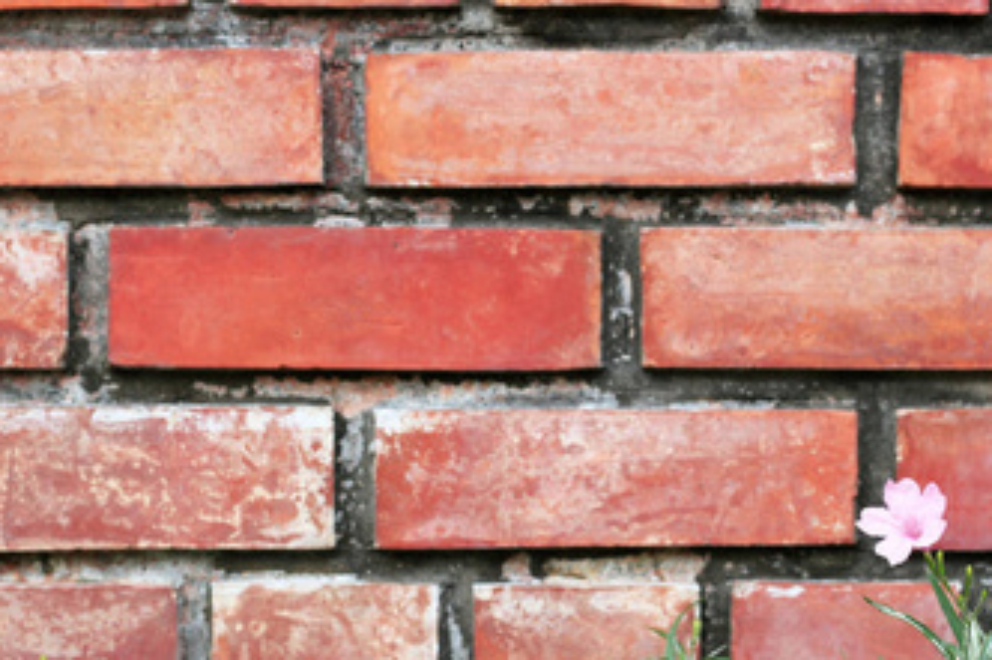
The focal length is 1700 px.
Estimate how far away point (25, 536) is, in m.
0.786
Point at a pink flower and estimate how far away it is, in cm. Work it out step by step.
Pixel: (906, 521)
Edges: (876, 548), (942, 494)
Span in the image = sqrt((942 - 876)^2 + (548 - 494)^2) = 85 px
Actual span ≈ 3.4 cm
Distance from the camera = focal length * actual span / span in the image = 1700 * 3.4 / 85 = 68.0 cm
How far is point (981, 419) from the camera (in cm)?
79.2
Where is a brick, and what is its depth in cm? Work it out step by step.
Pixel: (357, 300)
Edges: (112, 300), (596, 300)
Span in the image = 596 - 112 = 484 px
Actual span ≈ 22.3 cm
Distance from the camera = focal length * actual span / span in the image = 1700 * 22.3 / 484 = 78.3 cm
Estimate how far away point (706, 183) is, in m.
0.783
